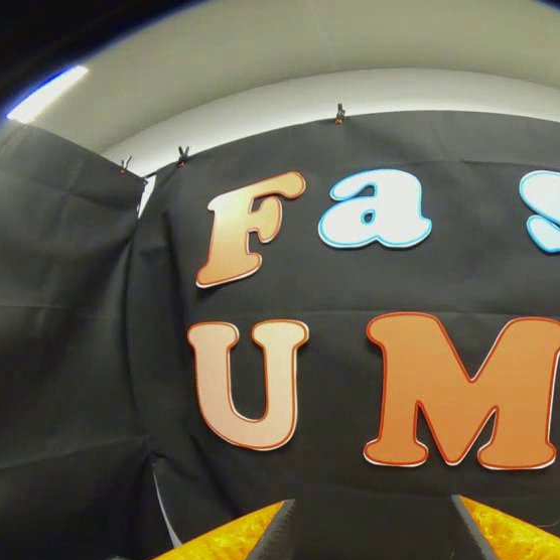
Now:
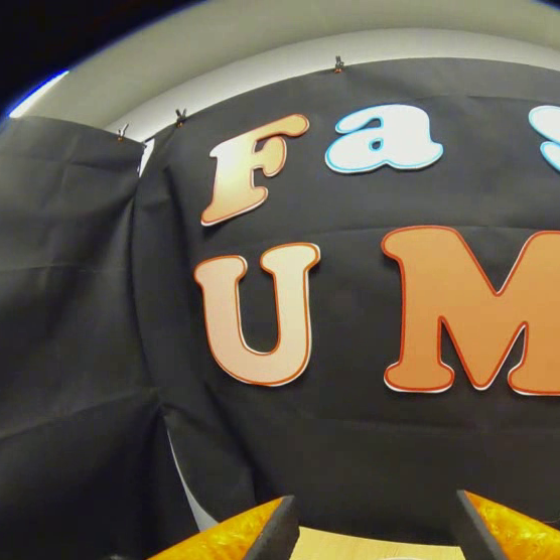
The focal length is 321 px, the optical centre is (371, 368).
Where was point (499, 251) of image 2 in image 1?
[476, 338]
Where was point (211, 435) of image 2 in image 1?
[196, 484]
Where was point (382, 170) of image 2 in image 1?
[372, 247]
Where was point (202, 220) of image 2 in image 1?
[197, 280]
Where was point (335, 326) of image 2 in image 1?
[320, 401]
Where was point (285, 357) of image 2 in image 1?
[272, 426]
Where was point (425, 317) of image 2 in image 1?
[403, 401]
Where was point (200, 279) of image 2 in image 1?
[194, 342]
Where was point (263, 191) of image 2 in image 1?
[257, 258]
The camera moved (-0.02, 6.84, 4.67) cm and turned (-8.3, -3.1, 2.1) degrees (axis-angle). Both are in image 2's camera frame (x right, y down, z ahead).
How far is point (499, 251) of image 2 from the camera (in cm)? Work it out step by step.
Match in image 1: (476, 338)
Lens distortion: too large to triangulate
Estimated depth ≈ 44.2 cm
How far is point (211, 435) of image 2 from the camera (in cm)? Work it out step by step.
Match in image 1: (196, 484)
Lens distortion: too large to triangulate
Estimated depth ≈ 83.7 cm
